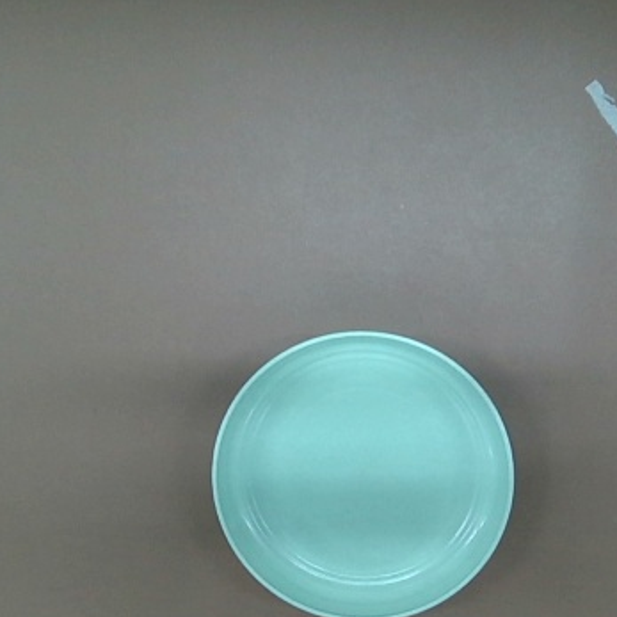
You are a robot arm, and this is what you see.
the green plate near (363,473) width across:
199 mm.
